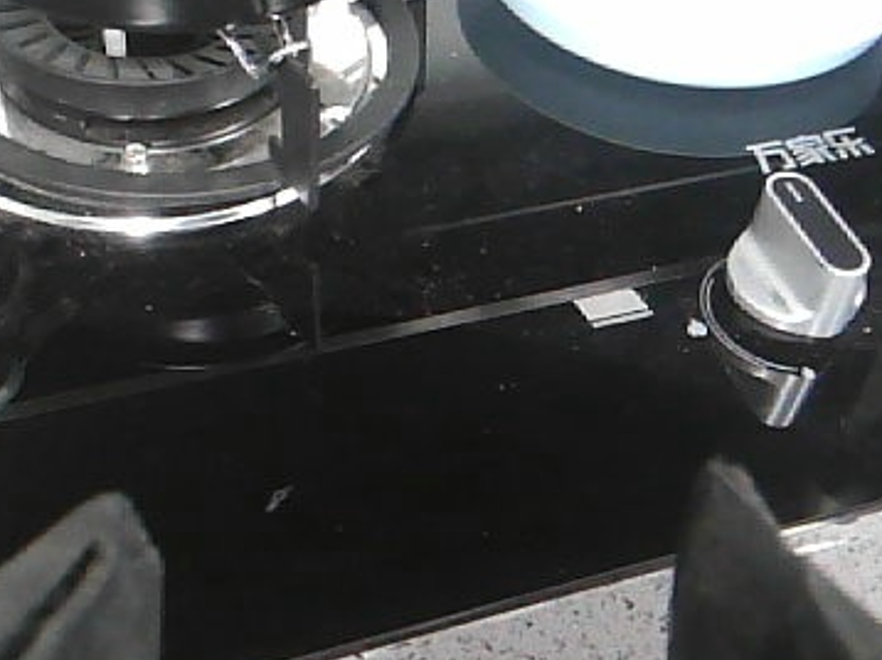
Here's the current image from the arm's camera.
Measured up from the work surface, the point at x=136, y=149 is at 1.5 cm.
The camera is 28.3 cm above the work surface.
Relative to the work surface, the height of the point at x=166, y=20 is 7.4 cm.
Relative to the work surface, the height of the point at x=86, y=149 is 1.6 cm.
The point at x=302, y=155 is 2.7 cm above the work surface.
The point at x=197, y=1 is 8.1 cm above the work surface.
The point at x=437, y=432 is 0.0 cm above the work surface.
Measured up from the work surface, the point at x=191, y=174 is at 1.5 cm.
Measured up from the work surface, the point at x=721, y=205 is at 0.0 cm.
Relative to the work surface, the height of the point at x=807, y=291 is 2.6 cm.
